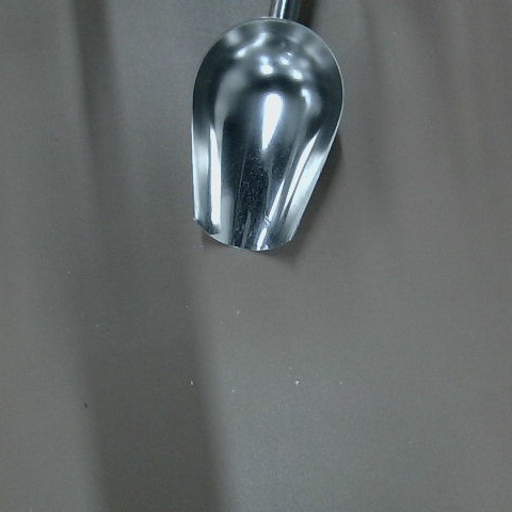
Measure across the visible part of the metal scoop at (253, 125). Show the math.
Actual size ≈ 9.5 cm
Endpoints: (192, 125), (337, 125)
Apparent size = 337 − 192 = 145 px
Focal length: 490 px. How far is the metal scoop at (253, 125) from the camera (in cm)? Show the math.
Depth = focal length × actual size ÷ apparent size = 490 × 9.5 ÷ 145 = 32.1 cm
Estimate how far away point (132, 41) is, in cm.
35.4
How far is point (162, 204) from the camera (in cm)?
35.3
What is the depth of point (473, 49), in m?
0.345
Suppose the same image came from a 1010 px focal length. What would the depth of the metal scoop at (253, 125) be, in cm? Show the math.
Depth = focal length × actual size ÷ apparent size = 1010 × 9.5 ÷ 145 = 66.2 cm
